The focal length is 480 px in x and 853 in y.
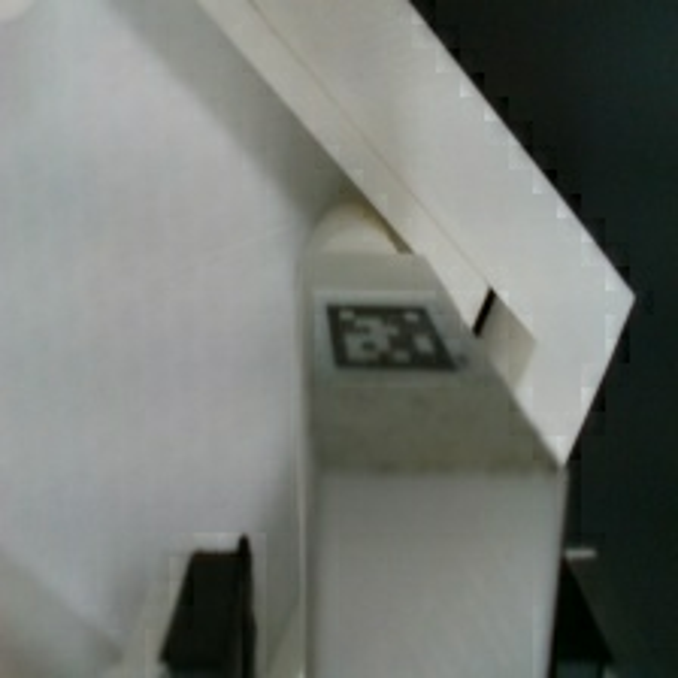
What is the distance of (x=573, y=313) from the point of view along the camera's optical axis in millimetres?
131

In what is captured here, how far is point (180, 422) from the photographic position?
15.7 cm

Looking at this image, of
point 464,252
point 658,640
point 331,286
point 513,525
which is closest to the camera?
point 513,525

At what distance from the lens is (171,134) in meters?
0.142

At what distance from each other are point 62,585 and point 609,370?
19.2 cm

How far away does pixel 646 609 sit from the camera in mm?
181

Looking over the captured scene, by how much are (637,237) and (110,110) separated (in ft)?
0.543

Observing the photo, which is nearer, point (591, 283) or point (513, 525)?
point (513, 525)

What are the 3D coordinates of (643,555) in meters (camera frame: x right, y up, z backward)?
(0.111, -0.046, -0.177)

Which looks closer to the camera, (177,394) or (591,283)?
(591,283)

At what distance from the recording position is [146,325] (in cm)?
15.1

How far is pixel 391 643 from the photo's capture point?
0.063 meters

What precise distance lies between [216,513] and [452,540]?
0.119m

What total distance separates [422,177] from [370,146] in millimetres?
14

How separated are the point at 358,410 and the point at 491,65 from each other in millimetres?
102

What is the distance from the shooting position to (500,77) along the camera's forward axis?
0.478 feet

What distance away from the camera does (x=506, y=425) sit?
6.6cm

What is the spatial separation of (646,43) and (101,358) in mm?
178

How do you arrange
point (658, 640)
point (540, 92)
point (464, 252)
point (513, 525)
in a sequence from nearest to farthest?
point (513, 525), point (464, 252), point (540, 92), point (658, 640)

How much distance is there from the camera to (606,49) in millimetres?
146

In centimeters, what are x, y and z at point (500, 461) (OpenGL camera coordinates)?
(2.0, -0.9, -6.1)

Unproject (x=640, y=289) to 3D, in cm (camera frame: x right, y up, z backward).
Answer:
(9.9, 0.8, -16.0)

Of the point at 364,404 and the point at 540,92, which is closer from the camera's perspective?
the point at 364,404
